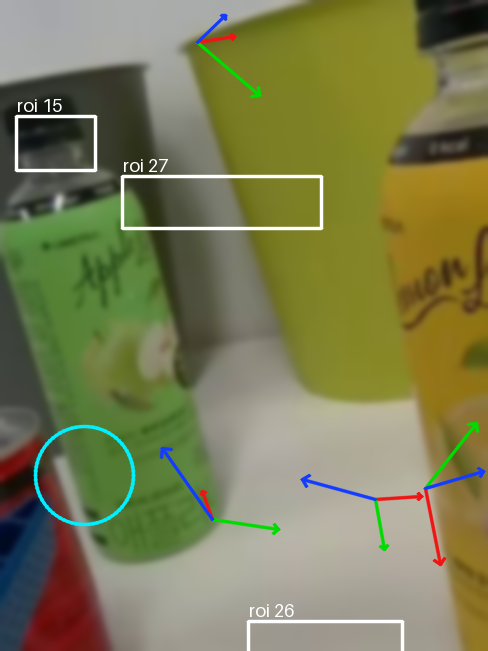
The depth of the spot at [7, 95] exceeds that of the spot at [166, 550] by 63 millimeters.
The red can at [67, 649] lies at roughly 246 millimeters from the camera.
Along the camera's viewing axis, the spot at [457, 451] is 178 millimeters out.
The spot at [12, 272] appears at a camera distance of 325 millimeters.
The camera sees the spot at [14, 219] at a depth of 317 millimeters.
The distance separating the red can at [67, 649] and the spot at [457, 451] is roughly 144 millimeters.
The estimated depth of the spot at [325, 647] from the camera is 274 millimeters.
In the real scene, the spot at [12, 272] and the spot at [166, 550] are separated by 140 millimeters, point to point.
